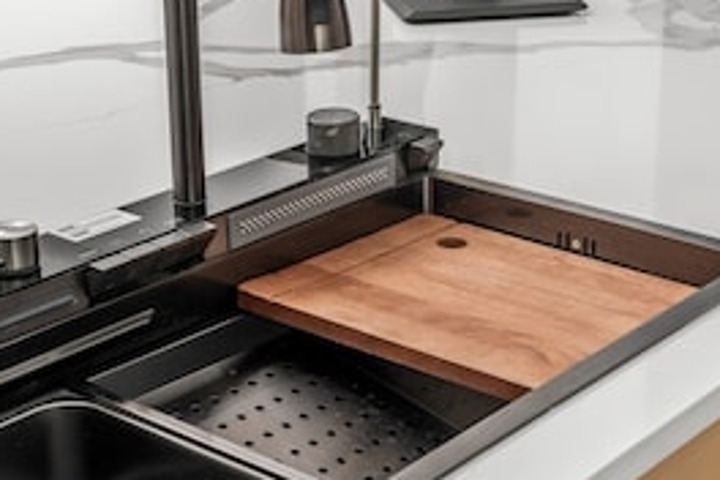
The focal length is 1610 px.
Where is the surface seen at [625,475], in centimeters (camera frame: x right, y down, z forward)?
(16, 14, 99)

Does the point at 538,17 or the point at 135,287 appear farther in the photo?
the point at 538,17

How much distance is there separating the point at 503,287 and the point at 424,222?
17cm

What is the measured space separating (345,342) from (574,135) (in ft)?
1.33

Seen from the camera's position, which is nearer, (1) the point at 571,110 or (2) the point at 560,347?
(2) the point at 560,347

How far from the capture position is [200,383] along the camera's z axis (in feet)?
4.25

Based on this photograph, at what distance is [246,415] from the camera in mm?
1276

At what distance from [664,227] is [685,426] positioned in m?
0.33

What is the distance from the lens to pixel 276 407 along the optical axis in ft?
4.23

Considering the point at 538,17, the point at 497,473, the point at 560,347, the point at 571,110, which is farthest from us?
the point at 538,17

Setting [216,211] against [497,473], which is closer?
[497,473]

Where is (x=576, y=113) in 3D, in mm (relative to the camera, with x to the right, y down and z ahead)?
(220, -129, 1627)

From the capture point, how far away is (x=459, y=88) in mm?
1715

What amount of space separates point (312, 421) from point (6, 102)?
0.61 meters

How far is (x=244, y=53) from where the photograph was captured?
6.26ft

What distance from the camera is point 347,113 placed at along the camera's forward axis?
1.45 m

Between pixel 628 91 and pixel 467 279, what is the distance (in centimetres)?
44

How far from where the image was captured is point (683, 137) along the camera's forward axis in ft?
5.08

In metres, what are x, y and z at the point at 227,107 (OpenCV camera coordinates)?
(-0.14, -0.14, 1.70)

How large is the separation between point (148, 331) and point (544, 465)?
42cm

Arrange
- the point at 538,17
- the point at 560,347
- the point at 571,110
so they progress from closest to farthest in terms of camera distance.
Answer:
the point at 560,347 → the point at 571,110 → the point at 538,17

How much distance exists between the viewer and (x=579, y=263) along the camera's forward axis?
137 centimetres

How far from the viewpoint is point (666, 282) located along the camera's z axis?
132cm
